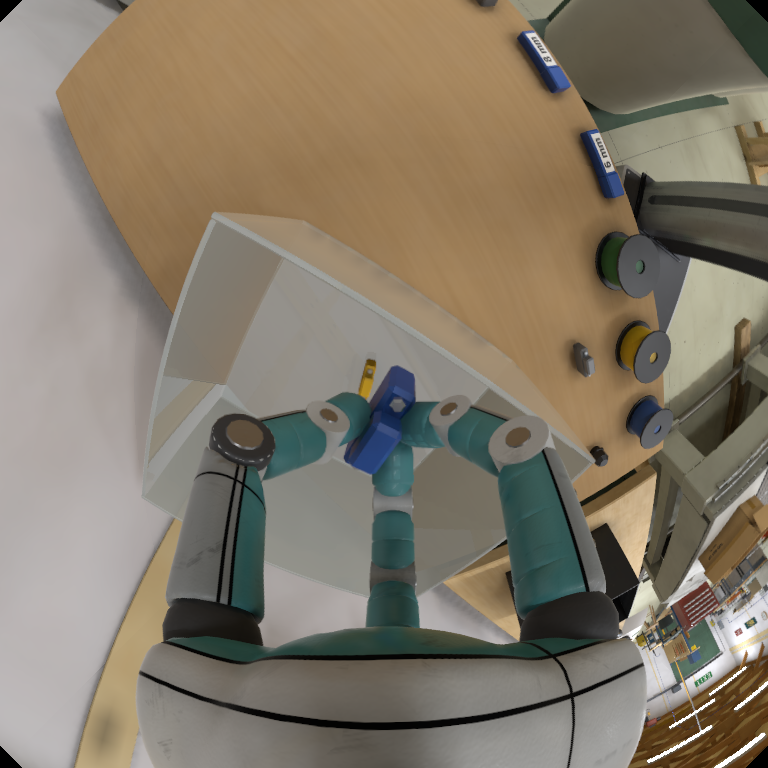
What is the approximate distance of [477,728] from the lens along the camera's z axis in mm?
14

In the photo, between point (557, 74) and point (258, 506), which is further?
point (557, 74)

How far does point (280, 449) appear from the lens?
83mm

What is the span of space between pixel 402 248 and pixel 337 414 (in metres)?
0.267

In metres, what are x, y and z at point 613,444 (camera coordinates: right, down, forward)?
(0.405, 0.107, 0.453)

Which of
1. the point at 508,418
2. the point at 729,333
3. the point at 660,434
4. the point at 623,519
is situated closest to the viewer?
the point at 508,418

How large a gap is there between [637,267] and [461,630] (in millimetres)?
974

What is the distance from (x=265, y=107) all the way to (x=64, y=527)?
0.454 m

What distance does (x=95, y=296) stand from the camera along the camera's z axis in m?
0.266

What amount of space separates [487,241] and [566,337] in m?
0.166

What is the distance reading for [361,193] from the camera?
294mm

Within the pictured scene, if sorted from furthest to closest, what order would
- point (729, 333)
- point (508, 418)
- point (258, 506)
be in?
point (729, 333), point (508, 418), point (258, 506)

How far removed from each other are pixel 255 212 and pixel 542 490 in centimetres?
36.6

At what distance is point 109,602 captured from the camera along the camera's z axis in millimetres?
147

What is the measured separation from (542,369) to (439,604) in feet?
2.257

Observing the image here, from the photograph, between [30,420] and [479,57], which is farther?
[479,57]

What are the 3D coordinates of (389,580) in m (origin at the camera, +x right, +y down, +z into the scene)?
(0.002, 0.074, 0.105)

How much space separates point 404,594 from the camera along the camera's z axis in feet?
0.320

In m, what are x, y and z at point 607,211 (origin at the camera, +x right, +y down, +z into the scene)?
(0.280, -0.216, 0.288)

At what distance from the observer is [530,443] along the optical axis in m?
0.074

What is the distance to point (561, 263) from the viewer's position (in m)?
0.324

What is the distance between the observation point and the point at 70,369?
8.29 inches

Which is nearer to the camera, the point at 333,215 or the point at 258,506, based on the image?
the point at 258,506
